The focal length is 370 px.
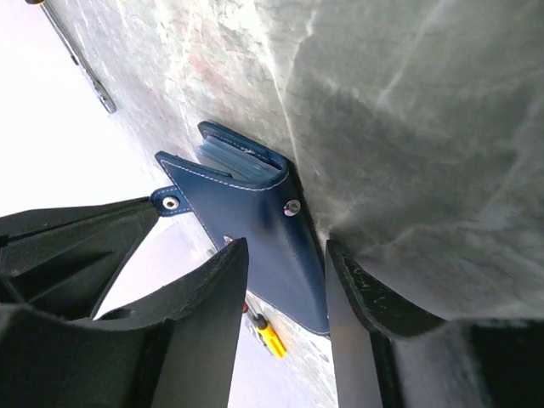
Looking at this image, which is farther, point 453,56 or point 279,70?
point 279,70

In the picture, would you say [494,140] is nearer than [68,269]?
Yes

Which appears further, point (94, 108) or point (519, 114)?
point (94, 108)

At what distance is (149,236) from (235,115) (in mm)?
783

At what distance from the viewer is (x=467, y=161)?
69 mm

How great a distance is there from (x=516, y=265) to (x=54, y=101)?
675mm

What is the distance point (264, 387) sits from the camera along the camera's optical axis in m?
0.66

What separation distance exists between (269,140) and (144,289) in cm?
76.1

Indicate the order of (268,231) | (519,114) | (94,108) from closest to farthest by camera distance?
(519,114) → (268,231) → (94,108)

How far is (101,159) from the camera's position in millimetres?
698

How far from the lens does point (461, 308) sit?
99 mm

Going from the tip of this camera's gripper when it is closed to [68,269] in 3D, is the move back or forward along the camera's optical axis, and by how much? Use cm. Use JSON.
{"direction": "forward", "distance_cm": 6.4}

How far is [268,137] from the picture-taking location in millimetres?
141

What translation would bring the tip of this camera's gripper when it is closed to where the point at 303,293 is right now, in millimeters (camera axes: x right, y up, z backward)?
(9, -25, -27)

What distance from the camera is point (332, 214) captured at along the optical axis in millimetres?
134

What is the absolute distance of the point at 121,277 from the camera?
0.84 metres

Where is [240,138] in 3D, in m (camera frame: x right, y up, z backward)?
(-0.013, 0.028, -0.160)

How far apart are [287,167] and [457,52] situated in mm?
84

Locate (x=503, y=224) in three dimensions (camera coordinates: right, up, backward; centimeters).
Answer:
(4.7, -0.4, -7.0)

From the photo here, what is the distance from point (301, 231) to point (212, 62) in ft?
0.24

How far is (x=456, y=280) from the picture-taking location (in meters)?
0.09

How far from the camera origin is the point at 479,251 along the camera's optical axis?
0.08 meters

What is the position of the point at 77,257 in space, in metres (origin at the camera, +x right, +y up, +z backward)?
(-0.108, -0.030, -0.213)

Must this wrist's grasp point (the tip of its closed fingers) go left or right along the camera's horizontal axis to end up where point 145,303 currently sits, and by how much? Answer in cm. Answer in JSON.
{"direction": "left", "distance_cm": 3.5}

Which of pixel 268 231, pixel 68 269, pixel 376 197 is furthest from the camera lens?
pixel 68 269

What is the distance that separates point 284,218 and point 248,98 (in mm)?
47

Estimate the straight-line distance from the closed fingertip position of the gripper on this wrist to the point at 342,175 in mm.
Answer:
49
